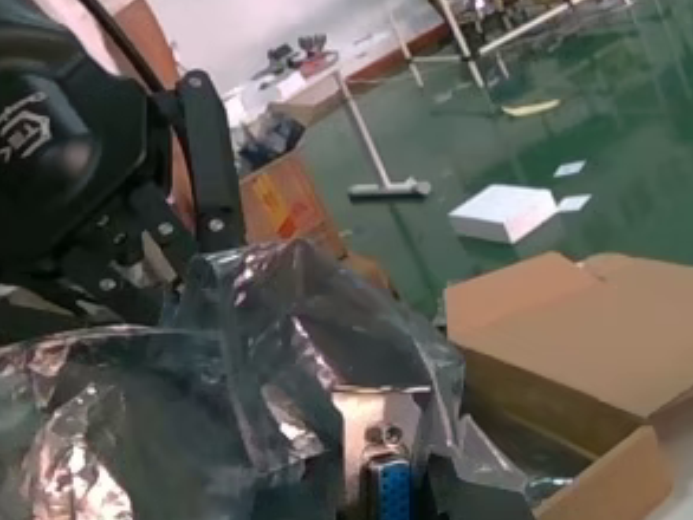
How far back from the lens is the point at (261,100) (m)? Use a full sentence.
=> The camera sees the point at (261,100) at a depth of 2.85 meters.
How far is the point at (571,249) from where the picture was taken (m)? Use a full sentence.
=> The z-distance from the camera to the point at (571,249) is 2.49 meters.
Does the camera see the point at (379,197) from a shorter distance than the point at (318,225)?
=> No.
Estimate the distance between the camera and the point at (554,57). I need it in m. Use a full sentence.
=> The point at (554,57) appears at a camera distance of 4.11 meters.
Identify the one closer to the camera: the point at (367,192) or the point at (407,22). Use a full sentence.
=> Of the point at (367,192) and the point at (407,22), the one in front from the camera's view is the point at (367,192).
